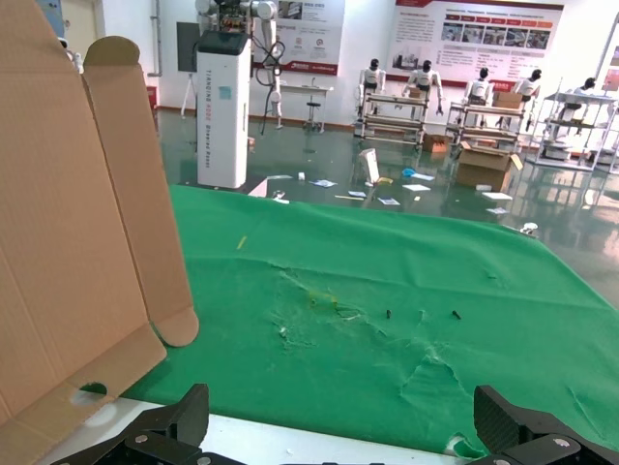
Q1. depth from camera for the spot at pixel (144, 366)
Use cm.
A1. Approximately 32.8 cm

Q2. Identify the one closer to the camera: the spot at pixel (70, 128) or the spot at pixel (490, 156).
A2. The spot at pixel (70, 128)

Q3. Tell me the distance from the viewpoint to the spot at pixel (283, 281). Use cm.
A3. Approximately 51.8 cm

Q4. Which has the lower depth value, the spot at pixel (475, 449) or the spot at pixel (468, 265)?
A4. The spot at pixel (475, 449)

Q5. What's the distance between the spot at pixel (468, 265) and the spot at pixel (475, 449)? Use cm.
A5. Approximately 35.3 cm

Q6. What is the distance between the camera and the spot at pixel (413, 223)? Use cm.
A6. Approximately 75.4 cm

